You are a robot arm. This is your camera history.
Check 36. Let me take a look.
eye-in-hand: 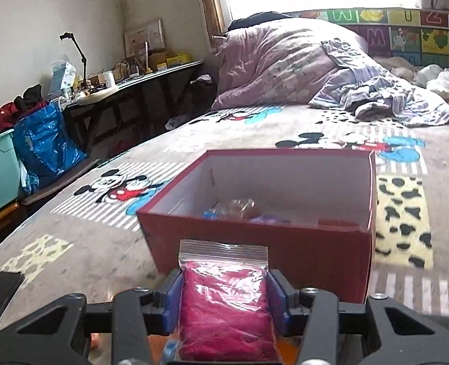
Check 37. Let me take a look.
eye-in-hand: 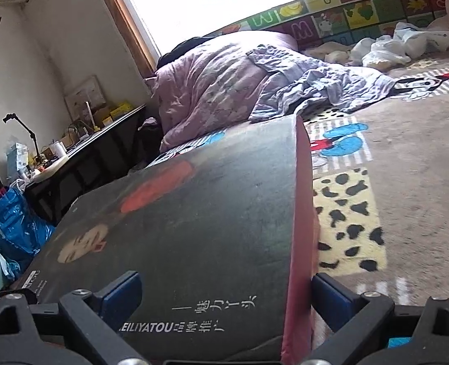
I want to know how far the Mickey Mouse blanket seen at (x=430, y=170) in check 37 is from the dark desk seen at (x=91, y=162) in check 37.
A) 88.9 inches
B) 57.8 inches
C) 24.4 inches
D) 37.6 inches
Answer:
A) 88.9 inches
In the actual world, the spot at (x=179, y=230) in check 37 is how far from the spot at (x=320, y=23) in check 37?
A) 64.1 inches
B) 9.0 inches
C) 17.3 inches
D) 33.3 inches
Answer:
A) 64.1 inches
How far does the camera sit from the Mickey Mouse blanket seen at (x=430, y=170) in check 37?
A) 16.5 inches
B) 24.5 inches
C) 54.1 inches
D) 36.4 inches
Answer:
A) 16.5 inches
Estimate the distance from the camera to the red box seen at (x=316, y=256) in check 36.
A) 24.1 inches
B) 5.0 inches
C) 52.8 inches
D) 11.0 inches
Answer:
D) 11.0 inches
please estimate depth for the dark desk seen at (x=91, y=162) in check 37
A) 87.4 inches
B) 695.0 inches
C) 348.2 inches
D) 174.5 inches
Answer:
A) 87.4 inches
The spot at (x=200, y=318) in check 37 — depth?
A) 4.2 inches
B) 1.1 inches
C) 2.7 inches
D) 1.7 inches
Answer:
A) 4.2 inches
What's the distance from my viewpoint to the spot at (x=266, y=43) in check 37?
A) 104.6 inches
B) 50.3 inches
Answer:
B) 50.3 inches
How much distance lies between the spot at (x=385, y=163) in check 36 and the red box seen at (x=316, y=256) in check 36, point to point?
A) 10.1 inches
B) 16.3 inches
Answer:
B) 16.3 inches
